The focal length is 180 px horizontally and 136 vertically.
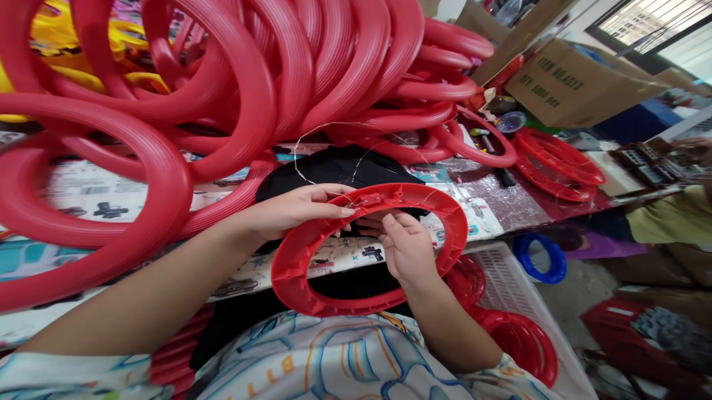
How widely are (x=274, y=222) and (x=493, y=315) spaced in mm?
1043

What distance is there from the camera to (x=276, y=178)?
0.942 feet

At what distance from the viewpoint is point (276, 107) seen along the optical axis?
229mm

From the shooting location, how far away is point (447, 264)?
30.5 cm

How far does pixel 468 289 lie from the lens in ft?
2.41

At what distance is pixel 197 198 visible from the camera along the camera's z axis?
26.2 centimetres

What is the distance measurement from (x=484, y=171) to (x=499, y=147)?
10.1 centimetres

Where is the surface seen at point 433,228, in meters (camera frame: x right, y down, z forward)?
(0.134, 0.069, 0.329)

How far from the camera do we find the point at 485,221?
1.210ft

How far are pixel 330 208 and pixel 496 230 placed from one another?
0.37 metres

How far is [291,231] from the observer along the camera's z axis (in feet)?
0.62

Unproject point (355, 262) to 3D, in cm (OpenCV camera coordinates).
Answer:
(-0.7, 12.3, 26.8)

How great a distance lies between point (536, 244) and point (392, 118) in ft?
4.50

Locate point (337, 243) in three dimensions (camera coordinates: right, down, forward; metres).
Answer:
(-0.036, 0.088, 0.272)

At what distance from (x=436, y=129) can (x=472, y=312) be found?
0.94 meters

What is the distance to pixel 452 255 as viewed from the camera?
305mm

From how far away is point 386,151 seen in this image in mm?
347
